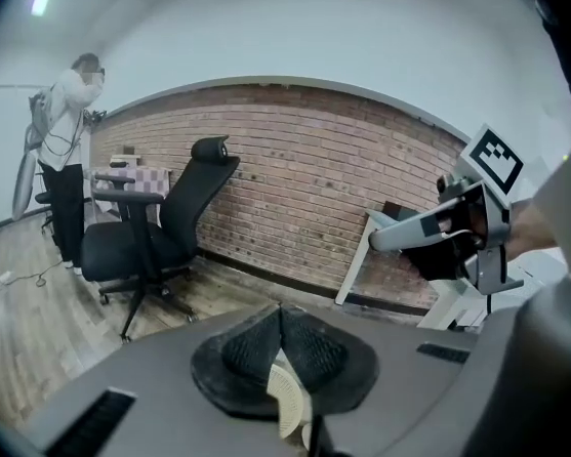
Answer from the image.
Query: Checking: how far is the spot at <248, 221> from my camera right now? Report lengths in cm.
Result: 114
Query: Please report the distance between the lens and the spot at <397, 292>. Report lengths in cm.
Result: 107
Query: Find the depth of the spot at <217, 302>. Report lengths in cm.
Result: 92
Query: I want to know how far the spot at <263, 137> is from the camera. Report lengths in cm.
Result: 93
